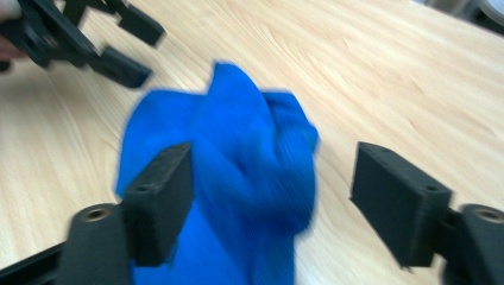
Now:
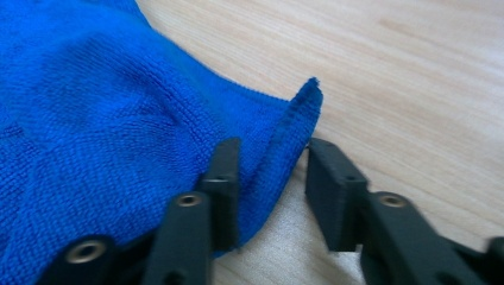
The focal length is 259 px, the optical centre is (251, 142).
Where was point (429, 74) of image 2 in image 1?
out of view
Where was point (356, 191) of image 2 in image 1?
on the gripper
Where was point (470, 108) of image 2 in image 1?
out of view
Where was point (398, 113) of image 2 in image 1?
out of view
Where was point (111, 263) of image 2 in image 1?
on the gripper
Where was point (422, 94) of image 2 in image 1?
out of view
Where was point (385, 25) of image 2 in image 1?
out of view
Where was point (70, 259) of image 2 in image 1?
on the gripper
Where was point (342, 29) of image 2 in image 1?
[481, 190]
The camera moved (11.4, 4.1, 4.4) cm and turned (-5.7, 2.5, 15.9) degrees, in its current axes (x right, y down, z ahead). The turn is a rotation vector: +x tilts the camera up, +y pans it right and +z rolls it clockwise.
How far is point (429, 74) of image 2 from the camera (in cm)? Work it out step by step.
Same point in image 1: out of view, so can't triangulate
Depth by eye: about 14.1 cm
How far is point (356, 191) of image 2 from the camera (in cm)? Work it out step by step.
Same point in image 1: it moves with the camera, so can't triangulate
Depth by eye: about 6.8 cm
